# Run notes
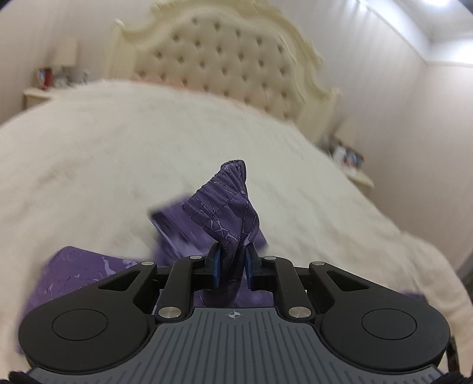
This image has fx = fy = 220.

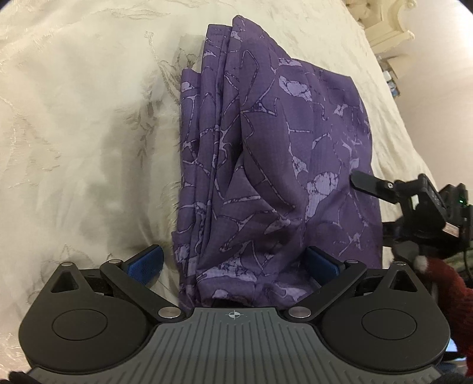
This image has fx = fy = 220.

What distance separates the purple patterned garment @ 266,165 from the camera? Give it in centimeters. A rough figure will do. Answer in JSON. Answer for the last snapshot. {"estimate_cm": 12}
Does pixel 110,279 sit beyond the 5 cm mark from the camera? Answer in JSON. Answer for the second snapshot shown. {"estimate": true}
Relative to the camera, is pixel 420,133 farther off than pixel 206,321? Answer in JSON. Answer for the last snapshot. {"estimate": true}
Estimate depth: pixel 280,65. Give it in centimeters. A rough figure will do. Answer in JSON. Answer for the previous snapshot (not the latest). {"estimate_cm": 125}
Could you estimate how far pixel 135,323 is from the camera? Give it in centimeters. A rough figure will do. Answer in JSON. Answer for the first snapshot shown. {"estimate_cm": 5}
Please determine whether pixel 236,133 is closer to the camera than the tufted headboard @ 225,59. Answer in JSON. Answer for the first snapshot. {"estimate": true}
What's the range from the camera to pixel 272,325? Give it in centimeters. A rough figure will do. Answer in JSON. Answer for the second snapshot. {"estimate_cm": 6}
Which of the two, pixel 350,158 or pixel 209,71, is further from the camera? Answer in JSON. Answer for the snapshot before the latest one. {"estimate": "pixel 350,158"}
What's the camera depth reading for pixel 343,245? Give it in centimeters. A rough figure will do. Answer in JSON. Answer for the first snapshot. {"estimate_cm": 54}
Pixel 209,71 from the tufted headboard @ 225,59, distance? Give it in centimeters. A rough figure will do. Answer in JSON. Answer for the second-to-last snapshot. {"estimate_cm": 13}
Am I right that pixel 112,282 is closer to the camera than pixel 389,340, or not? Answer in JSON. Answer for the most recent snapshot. {"estimate": false}
